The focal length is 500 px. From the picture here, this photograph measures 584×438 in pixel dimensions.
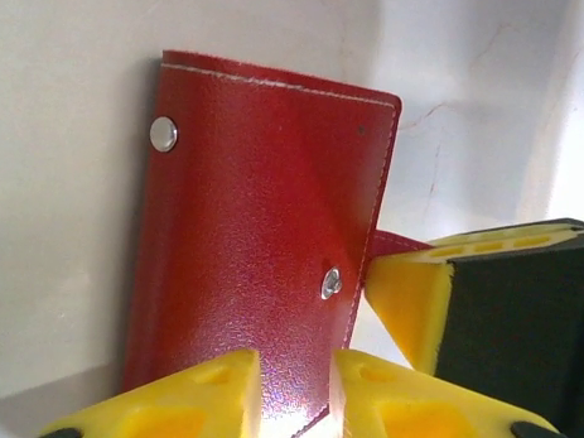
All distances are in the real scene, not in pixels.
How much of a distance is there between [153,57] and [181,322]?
0.054 meters

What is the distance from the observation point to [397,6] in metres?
0.152

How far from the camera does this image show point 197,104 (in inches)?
3.60

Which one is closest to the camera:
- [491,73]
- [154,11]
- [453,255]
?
[154,11]

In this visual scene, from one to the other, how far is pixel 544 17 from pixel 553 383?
19.3 centimetres

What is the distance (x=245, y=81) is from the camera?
95 millimetres

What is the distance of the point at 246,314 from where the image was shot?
4.56 inches

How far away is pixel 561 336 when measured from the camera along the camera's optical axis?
123 mm

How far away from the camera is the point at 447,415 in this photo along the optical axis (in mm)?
72

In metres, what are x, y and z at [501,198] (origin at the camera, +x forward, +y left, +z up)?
(0.269, -0.114, 0.011)

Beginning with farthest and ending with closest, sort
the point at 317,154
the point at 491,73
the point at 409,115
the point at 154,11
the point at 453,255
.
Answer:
the point at 491,73 → the point at 409,115 → the point at 453,255 → the point at 317,154 → the point at 154,11

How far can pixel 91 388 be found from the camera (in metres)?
0.112

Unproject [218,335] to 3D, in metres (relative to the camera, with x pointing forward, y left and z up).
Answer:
(0.112, 0.016, -0.026)

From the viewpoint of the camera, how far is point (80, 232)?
98 millimetres

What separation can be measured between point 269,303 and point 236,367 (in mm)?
38

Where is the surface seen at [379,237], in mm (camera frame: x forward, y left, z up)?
(157, -27, -6)

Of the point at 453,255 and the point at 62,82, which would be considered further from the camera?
the point at 453,255

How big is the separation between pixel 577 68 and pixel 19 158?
1.060ft

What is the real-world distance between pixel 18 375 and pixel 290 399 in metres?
0.071

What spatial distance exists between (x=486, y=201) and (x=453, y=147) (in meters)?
0.059

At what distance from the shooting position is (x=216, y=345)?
112 mm

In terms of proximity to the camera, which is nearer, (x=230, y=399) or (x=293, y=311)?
(x=230, y=399)
